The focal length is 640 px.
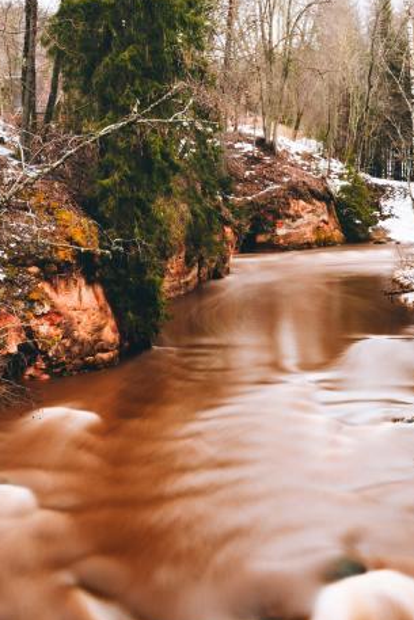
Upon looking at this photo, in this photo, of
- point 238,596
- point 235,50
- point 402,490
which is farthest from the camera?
point 235,50

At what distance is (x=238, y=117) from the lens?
30.8 meters

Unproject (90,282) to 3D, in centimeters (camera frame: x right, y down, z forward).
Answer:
(-202, -54, 1160)

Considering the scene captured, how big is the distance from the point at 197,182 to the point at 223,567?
12308mm

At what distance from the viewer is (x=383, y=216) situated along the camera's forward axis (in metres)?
34.8

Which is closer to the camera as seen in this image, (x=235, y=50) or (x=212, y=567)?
(x=212, y=567)

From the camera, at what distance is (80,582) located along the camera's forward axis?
6.09 m

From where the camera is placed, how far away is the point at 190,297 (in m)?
18.1

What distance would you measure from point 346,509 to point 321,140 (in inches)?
1583

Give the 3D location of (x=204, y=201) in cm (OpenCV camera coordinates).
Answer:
(-6, -307, 1773)

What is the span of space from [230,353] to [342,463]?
5.42 metres

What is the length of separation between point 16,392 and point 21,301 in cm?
141

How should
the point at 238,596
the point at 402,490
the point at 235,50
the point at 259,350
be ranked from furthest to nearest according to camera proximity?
the point at 235,50
the point at 259,350
the point at 402,490
the point at 238,596

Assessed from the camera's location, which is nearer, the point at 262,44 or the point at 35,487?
the point at 35,487

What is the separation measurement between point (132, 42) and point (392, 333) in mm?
8569

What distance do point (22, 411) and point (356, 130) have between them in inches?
1375

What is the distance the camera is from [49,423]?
9101 mm

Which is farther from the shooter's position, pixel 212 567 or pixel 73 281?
pixel 73 281

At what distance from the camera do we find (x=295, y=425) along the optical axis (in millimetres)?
9383

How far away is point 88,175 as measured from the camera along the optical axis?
12.4 m

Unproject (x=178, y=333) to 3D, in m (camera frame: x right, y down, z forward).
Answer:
(-0.60, 0.45, 14.80)

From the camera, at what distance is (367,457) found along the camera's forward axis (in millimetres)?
8207

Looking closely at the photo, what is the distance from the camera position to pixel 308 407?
1012 centimetres
